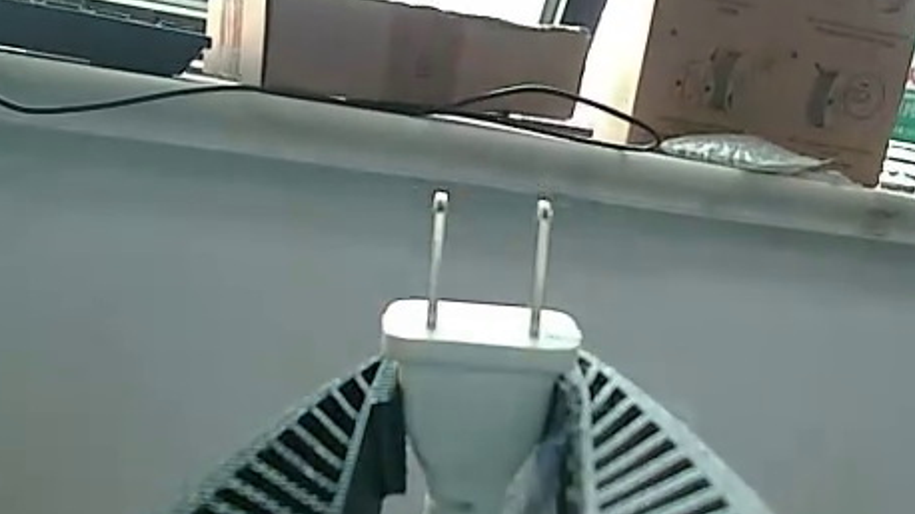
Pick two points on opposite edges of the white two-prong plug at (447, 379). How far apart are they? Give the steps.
Real size ~ 2.5 cm
Edge pixels: (385, 355), (546, 419)
Size in the image = sqrt((546 - 385)**2 + (419 - 355)**2) = 173 px
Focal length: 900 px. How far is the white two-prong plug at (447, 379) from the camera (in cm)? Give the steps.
Depth = focal length * real size / size in the image = 900 * 2.5 / 173 = 13.0 cm
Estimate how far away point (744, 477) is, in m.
0.57
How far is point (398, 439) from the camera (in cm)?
12.8
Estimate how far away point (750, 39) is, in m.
0.56
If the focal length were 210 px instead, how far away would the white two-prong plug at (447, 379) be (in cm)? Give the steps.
Depth = focal length * real size / size in the image = 210 * 2.5 / 173 = 3.0 cm
